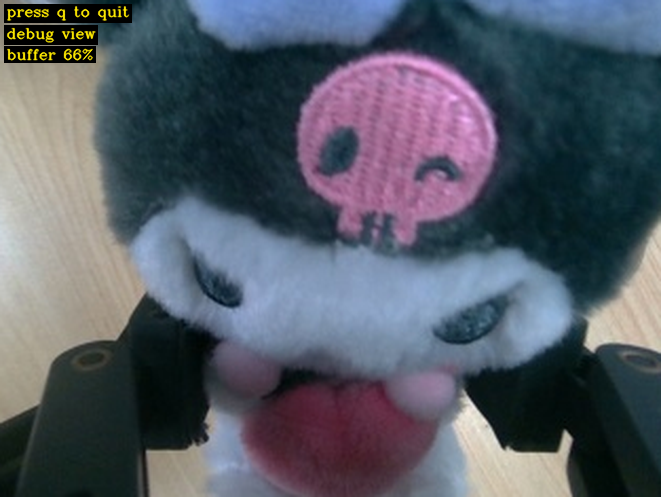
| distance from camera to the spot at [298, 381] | 7.4 cm. |
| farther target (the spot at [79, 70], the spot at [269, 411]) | The spot at [79, 70]. |
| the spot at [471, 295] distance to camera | 6.6 cm. |
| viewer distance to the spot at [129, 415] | 5.6 cm. |
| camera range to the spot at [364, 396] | 7.2 cm. |
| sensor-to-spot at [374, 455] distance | 6.9 cm. |
